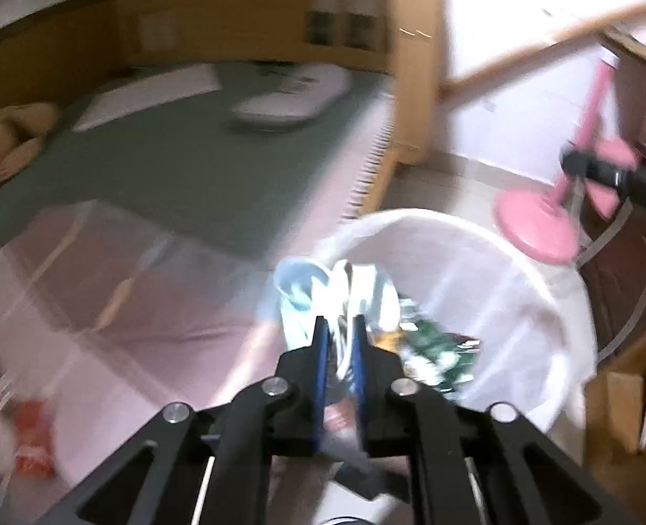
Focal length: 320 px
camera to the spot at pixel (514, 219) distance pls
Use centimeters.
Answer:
The range from the camera to the spot at pixel (514, 219) is 96.3 cm.
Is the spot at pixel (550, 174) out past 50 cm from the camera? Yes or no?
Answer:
yes
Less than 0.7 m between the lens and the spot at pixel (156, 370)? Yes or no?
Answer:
yes
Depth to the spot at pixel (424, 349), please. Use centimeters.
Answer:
Seen from the camera, the spot at pixel (424, 349) lies at a depth of 36.0 cm.
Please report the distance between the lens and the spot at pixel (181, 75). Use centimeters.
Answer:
The spot at pixel (181, 75) lies at roughly 100.5 cm from the camera.
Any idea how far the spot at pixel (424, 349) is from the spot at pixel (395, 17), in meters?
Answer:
Straight-line distance, the spot at pixel (424, 349) to the spot at pixel (395, 17): 0.557 m.
